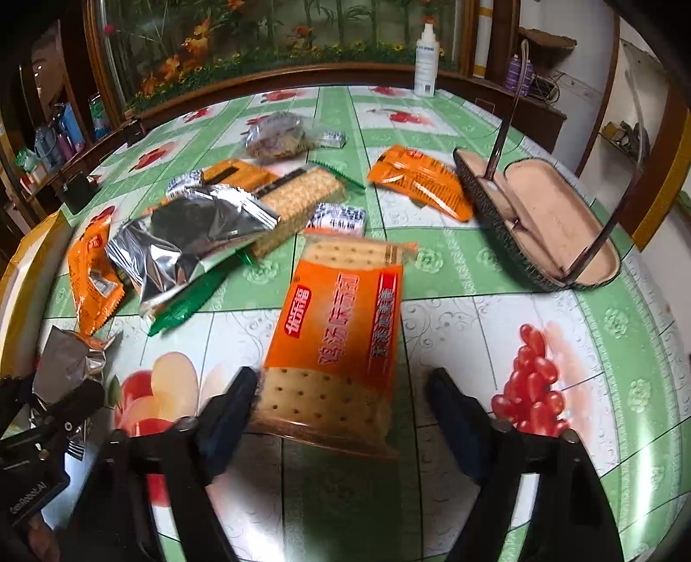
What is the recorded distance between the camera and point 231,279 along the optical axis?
0.158m

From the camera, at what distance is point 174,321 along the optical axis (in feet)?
0.443

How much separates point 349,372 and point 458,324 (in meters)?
0.068

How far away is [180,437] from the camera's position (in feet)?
0.204

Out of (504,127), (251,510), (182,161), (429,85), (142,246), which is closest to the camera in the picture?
(251,510)

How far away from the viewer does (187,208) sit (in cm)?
13.7

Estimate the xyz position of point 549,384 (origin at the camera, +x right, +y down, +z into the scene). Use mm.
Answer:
(120, 50, 112)

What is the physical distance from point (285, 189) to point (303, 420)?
152mm

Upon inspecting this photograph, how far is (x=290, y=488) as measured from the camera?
0.094 metres

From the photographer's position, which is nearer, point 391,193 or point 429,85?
point 391,193

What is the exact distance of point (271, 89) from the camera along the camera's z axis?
0.884 meters

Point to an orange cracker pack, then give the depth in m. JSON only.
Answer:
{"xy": [341, 337], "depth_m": 0.120}

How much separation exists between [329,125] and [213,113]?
0.320m

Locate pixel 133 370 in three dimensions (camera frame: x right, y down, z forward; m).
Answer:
(-0.130, 0.045, 0.124)

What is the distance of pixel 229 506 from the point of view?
87 mm

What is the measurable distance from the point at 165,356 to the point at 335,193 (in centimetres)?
15.9

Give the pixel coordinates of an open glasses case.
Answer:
(544, 221)

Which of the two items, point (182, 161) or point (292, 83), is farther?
point (292, 83)

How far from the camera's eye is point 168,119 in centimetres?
86.9
